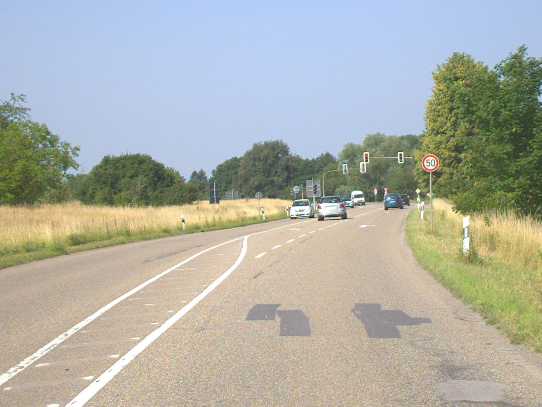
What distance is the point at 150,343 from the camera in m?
14.7

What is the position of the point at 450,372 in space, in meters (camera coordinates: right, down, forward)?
(1.60, 1.49, 12.64)

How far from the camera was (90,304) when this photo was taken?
19997 mm

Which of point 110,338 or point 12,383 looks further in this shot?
point 110,338

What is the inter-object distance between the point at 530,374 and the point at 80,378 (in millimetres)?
3945

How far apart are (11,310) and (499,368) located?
28.0 feet

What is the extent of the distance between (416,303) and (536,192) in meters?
27.8

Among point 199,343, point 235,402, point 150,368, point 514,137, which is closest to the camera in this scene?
point 235,402

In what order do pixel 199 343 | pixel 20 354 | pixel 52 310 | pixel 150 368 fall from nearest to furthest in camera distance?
1. pixel 150 368
2. pixel 20 354
3. pixel 199 343
4. pixel 52 310

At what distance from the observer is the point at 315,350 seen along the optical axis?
14.1 metres

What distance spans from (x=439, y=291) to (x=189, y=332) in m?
7.72

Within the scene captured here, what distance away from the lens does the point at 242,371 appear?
1237 cm

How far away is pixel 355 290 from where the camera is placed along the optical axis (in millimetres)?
22671

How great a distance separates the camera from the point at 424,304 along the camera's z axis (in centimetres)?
2000

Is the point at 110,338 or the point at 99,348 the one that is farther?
the point at 110,338

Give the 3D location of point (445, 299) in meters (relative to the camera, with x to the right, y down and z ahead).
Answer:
(2.57, 1.40, 20.91)

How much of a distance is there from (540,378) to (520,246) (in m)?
22.1

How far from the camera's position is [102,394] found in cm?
1099

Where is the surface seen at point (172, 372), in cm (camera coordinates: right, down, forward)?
(-85, 145, 1232)

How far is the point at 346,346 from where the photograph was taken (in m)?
14.4

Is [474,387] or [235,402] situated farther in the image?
[474,387]

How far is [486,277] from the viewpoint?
77.3 feet

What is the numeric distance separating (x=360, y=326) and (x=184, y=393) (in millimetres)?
5937
